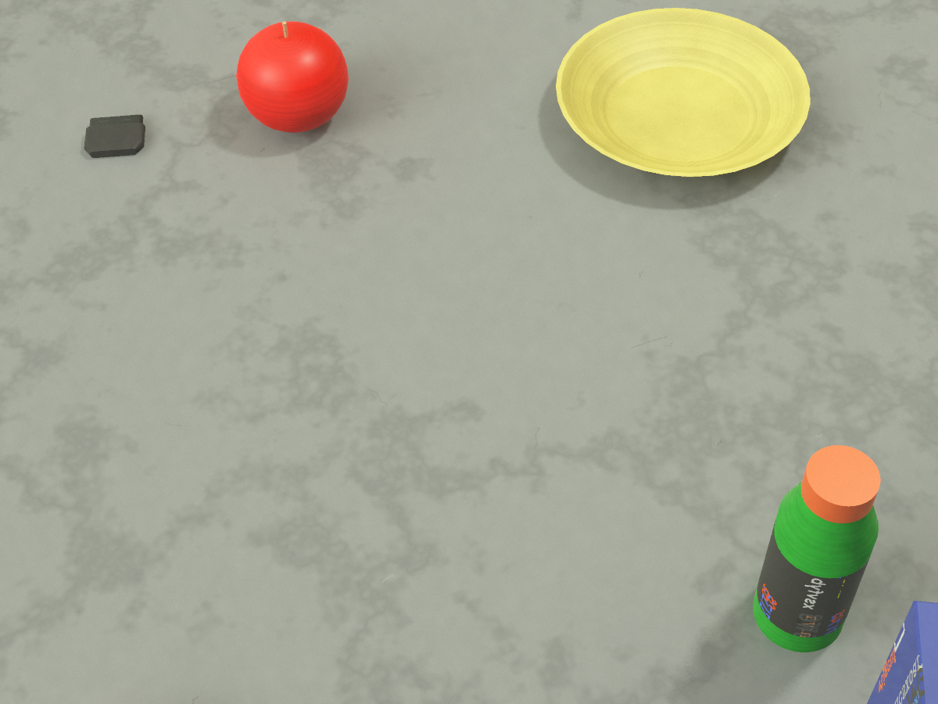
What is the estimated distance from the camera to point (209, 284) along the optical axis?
81.3 cm

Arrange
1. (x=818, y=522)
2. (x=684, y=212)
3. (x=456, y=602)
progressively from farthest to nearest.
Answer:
(x=684, y=212) > (x=456, y=602) > (x=818, y=522)

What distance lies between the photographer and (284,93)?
845 mm

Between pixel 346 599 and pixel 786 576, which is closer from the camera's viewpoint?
pixel 786 576

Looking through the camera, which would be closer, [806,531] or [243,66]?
[806,531]

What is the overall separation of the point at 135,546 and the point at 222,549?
43 millimetres

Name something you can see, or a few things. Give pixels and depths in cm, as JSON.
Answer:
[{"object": "plug", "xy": [115, 136], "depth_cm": 88.1}, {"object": "plate", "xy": [682, 91], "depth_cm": 90.0}]

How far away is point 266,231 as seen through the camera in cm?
83.8

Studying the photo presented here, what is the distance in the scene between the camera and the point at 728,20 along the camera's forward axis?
913 mm

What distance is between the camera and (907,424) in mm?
742

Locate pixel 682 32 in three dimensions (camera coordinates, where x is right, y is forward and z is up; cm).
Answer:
(13.7, 91.8, 20.5)

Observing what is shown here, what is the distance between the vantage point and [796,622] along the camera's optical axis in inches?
25.31

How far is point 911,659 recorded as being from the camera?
1.467 ft

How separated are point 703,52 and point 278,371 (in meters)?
0.354

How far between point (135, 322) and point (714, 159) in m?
0.353

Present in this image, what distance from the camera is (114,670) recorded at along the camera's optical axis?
66.5 cm

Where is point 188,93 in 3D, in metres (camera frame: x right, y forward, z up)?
(-0.180, 0.915, 0.166)

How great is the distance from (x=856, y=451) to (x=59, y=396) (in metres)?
0.418
